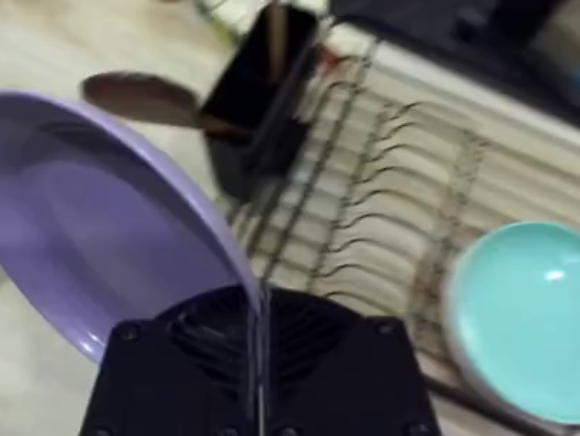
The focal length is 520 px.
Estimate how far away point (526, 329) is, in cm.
46.2
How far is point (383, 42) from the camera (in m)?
0.618
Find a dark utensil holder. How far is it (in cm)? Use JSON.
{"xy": [254, 99], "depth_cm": 47.5}
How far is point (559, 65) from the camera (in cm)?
164.8
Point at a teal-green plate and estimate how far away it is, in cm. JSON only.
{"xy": [559, 321], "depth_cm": 46.6}
